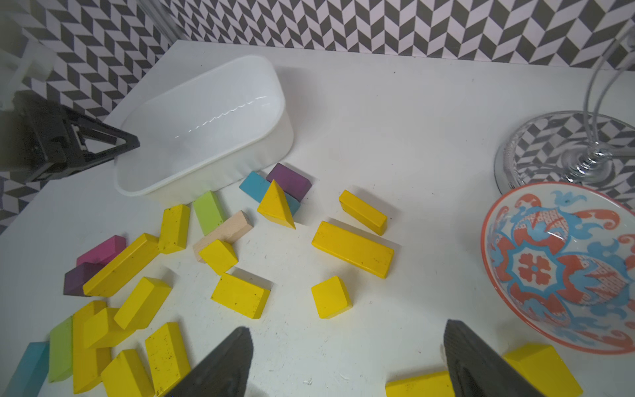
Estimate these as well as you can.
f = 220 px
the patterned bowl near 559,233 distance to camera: 20.9 centimeters
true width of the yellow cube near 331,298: 3.4 centimeters
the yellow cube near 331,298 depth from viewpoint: 22.0 centimeters
